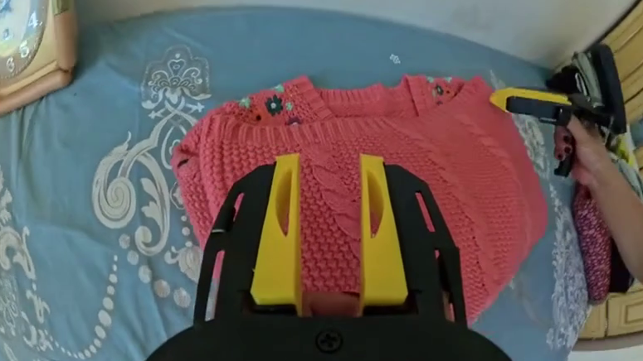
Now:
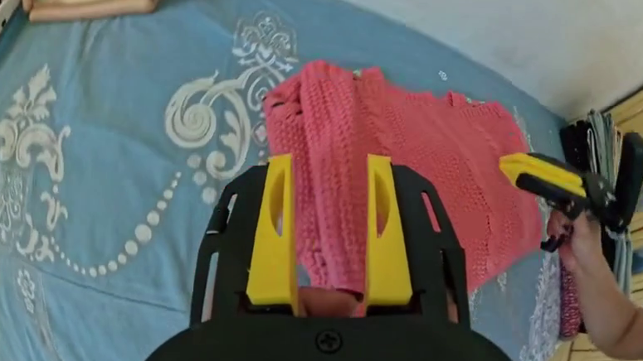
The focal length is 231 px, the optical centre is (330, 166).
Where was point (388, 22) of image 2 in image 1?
[321, 15]
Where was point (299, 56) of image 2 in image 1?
[213, 89]
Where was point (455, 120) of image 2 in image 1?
[417, 109]
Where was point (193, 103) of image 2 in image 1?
[113, 177]
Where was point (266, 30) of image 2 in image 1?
[176, 68]
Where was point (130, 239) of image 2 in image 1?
[97, 325]
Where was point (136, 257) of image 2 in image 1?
[106, 339]
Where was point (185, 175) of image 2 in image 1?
[121, 257]
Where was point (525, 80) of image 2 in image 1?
[495, 39]
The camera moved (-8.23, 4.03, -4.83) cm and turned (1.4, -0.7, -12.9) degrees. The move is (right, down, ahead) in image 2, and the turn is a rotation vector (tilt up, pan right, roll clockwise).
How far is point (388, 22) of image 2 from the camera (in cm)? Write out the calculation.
Same point in image 1: (321, 15)
Lens distortion: too large to triangulate
Depth ≈ 47.3 cm
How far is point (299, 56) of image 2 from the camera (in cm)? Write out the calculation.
Same point in image 1: (213, 89)
Lens distortion: too large to triangulate
Depth ≈ 33.7 cm
